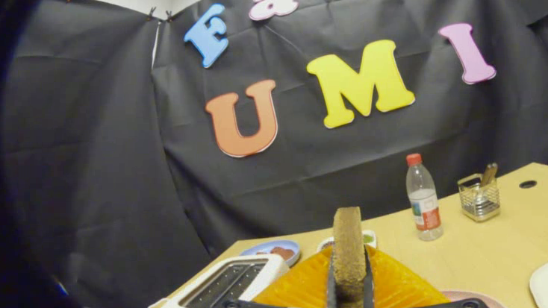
What distance is point <289, 139> from the camera at, in centimetres? Digits only. 92.5
What's the distance to point <464, 208> from the camera position, in centimetres? Digits only. 46.6
Guess how far point <458, 277> is from the lens. (Unit: centimetres) Digits only. 27.0
I'd like to know how much farther point <252, 236> is than point <544, 251> from where the camera is. (Unit: centimetres) Digits only. 83.1
Taking depth into account, what's the distance between point <544, 251> and point <464, 208>, in centimetres? Digits only. 31.1
What's the range from the camera to point <186, 272>, in centimetres? Digits only. 87.3
In this picture, how far from the camera is point <216, 237>, in centimetres? Digits only. 102.7
Can you estimate how far point <186, 272> is from point <216, 237>, in centimetres? Digits only. 25.4
